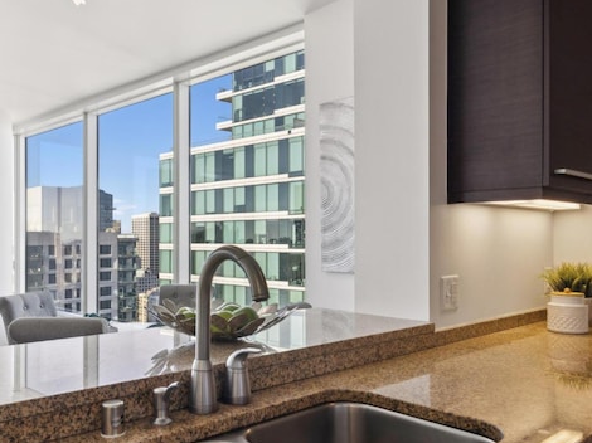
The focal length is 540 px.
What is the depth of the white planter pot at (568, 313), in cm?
203.7
